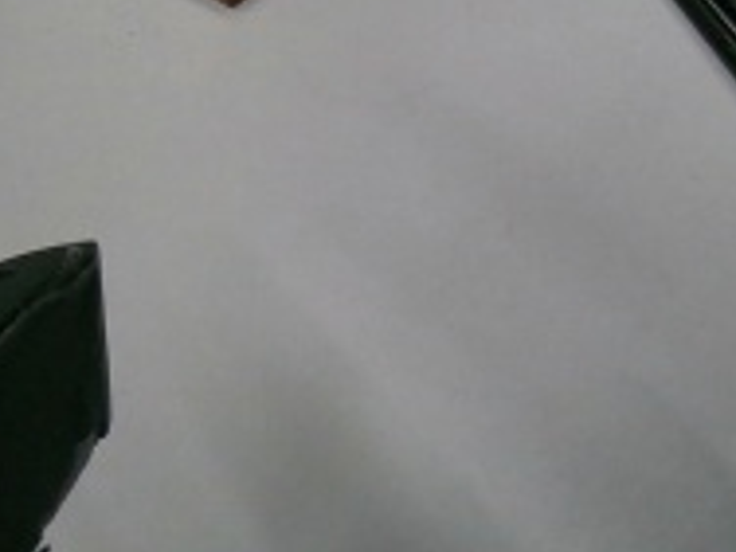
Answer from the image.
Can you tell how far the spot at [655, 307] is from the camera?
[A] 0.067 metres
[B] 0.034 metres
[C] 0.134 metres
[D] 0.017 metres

[C] 0.134 metres

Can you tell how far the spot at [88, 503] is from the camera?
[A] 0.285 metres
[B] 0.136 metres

[B] 0.136 metres

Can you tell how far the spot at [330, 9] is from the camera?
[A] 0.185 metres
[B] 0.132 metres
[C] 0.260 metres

[A] 0.185 metres

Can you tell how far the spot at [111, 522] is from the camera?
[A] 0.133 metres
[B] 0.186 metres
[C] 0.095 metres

[A] 0.133 metres

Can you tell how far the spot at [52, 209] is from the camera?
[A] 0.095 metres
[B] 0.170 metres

[B] 0.170 metres

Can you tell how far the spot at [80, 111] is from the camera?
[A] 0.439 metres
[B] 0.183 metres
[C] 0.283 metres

[B] 0.183 metres

